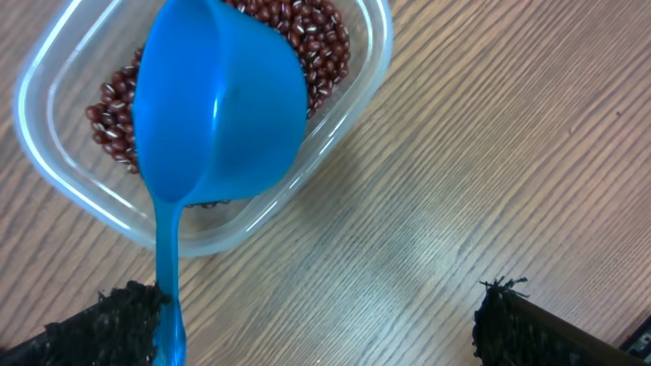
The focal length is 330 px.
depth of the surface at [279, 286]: 242 millimeters
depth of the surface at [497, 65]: 238 millimeters
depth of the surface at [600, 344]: 62 millimeters
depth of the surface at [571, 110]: 255 millimeters
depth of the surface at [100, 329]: 70 millimeters
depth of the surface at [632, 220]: 283 millimeters
